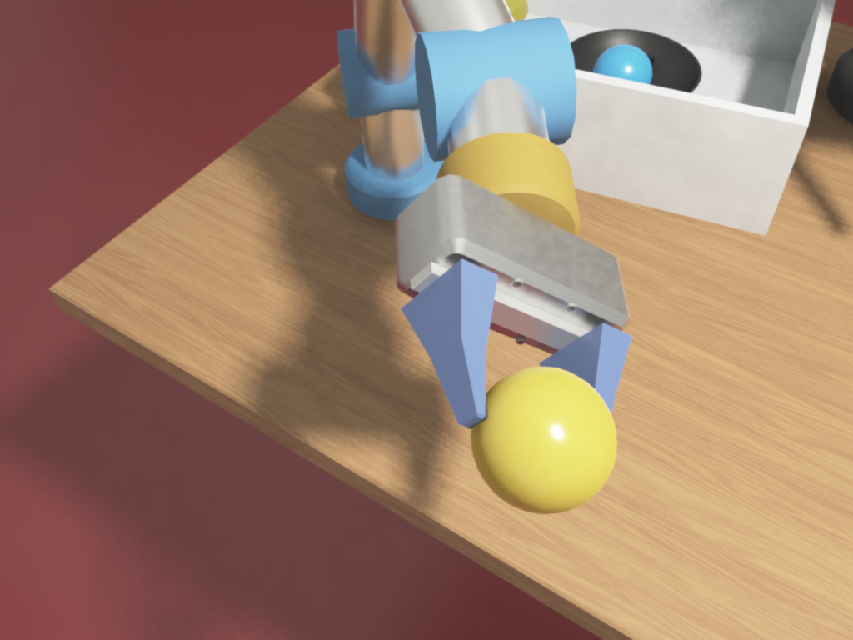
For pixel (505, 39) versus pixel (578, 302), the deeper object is pixel (505, 39).
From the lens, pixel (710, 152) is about twenty-eight inches away.
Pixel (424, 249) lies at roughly fourteen inches from the camera.
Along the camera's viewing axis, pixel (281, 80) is ninety-nine inches out.
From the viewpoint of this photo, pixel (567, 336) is sixteen inches away.
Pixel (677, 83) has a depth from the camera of thirty-five inches.
